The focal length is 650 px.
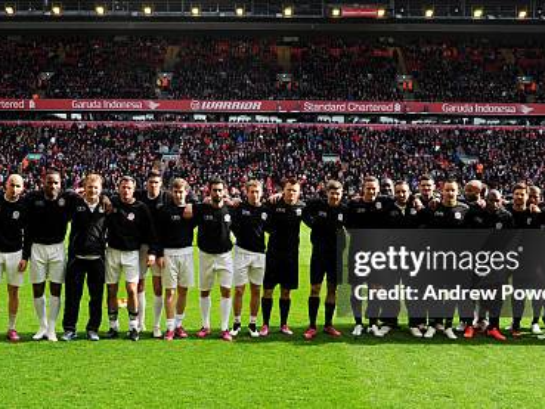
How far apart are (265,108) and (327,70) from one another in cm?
672

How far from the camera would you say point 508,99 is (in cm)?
4519

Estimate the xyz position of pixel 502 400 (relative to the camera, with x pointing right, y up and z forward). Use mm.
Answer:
(2138, -1824, 6101)

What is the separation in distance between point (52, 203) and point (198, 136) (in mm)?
34717

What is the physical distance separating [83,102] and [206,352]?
3876cm

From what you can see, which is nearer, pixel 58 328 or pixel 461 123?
pixel 58 328

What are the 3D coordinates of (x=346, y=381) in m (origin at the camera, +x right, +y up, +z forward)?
(0.74, -1.79, 6.59)

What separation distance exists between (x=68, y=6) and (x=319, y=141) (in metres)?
19.9

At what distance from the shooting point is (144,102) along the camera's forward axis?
4366 centimetres

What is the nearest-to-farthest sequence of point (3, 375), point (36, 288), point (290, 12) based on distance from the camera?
point (3, 375) → point (36, 288) → point (290, 12)

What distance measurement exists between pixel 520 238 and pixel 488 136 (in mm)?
36421

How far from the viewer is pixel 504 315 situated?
29.0ft

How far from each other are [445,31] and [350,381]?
1785 inches

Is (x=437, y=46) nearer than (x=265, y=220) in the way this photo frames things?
No

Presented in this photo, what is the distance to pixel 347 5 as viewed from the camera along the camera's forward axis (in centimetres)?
4333

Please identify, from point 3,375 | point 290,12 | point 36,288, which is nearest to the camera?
point 3,375

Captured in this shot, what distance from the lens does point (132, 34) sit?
162ft

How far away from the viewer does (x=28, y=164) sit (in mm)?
38877

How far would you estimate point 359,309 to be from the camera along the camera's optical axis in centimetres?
884

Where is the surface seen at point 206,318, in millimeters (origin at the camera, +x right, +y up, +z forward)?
(-868, -1483, 8464)

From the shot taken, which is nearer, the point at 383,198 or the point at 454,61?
the point at 383,198

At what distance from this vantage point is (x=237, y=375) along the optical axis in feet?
21.9

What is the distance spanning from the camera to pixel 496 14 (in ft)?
150
